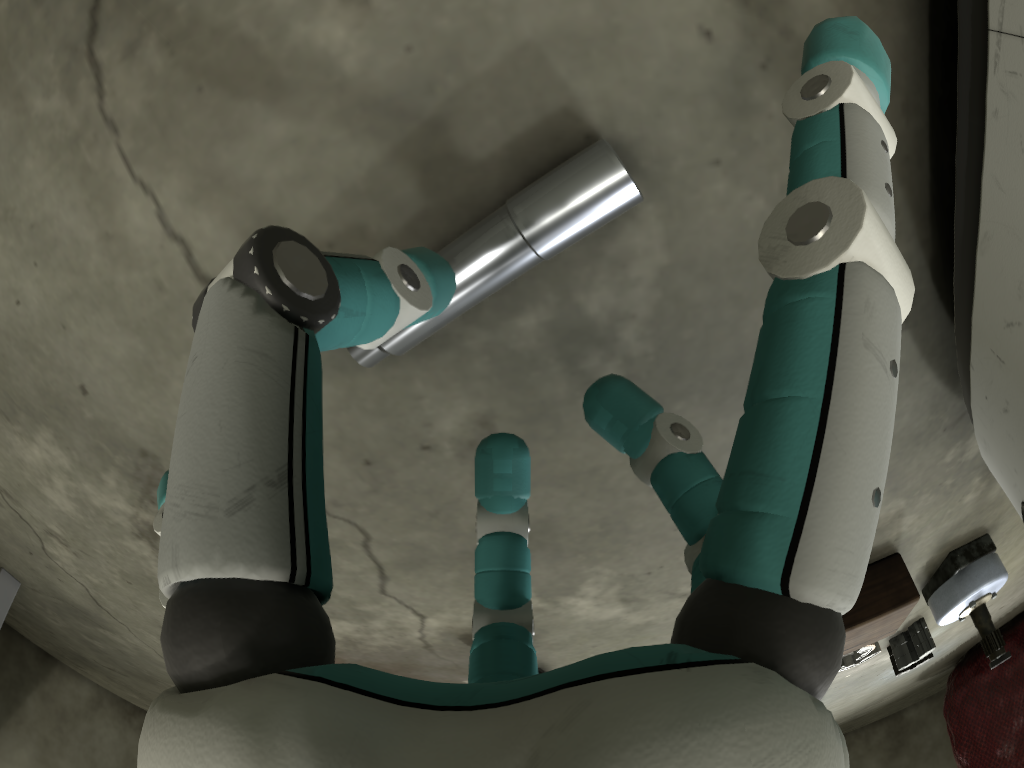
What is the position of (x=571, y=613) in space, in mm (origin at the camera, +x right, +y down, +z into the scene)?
(51, 198, 401)

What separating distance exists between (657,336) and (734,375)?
5.2 cm

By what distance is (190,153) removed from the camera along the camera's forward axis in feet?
0.532

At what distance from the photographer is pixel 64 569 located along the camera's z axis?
0.410 metres

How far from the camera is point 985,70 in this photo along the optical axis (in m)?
0.093

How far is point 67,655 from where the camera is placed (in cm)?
73.8

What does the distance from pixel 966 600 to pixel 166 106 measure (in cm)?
78.8

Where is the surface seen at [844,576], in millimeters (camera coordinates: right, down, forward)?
(31, 18, 38)

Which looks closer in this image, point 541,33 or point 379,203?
point 541,33

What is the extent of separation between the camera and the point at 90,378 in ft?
0.763

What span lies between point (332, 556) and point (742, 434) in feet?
1.153

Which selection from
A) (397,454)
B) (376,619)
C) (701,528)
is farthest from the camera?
(376,619)

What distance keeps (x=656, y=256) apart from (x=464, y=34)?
0.382 ft

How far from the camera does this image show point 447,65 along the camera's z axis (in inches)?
5.95

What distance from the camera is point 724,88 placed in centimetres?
15.4

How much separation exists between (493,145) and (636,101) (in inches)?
2.19

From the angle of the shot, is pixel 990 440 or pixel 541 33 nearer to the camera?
pixel 541 33

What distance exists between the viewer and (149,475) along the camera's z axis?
0.942ft

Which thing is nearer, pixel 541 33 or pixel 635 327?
pixel 541 33

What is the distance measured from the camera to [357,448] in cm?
26.8

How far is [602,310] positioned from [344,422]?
14.4 centimetres

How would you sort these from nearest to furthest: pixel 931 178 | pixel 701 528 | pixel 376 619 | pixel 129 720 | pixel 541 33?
1. pixel 701 528
2. pixel 541 33
3. pixel 931 178
4. pixel 376 619
5. pixel 129 720

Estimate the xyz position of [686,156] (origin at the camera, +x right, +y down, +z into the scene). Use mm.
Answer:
(67, -88, 172)
